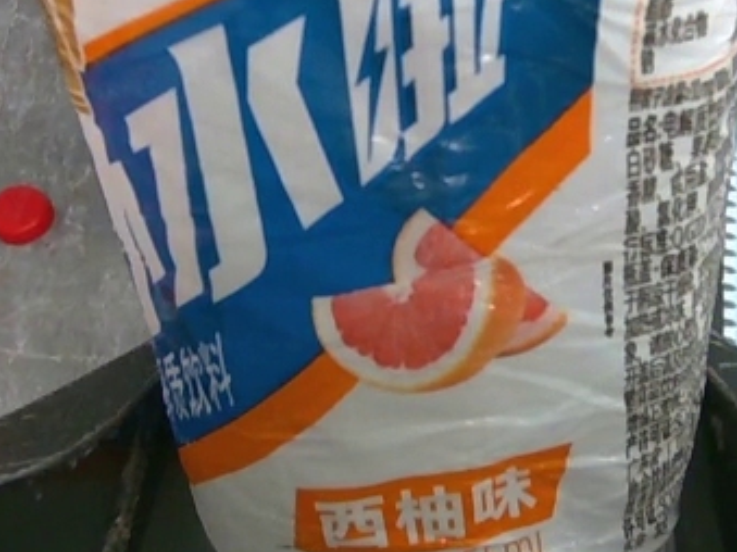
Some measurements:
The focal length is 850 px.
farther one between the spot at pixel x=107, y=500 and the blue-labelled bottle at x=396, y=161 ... spot at pixel x=107, y=500
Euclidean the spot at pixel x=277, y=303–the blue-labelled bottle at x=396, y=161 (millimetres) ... 16
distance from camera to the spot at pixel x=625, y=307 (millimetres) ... 71
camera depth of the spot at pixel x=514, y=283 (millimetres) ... 68
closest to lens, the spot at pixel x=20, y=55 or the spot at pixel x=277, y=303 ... spot at pixel x=277, y=303
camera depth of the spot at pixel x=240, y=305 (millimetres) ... 72
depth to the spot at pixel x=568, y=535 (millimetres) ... 82
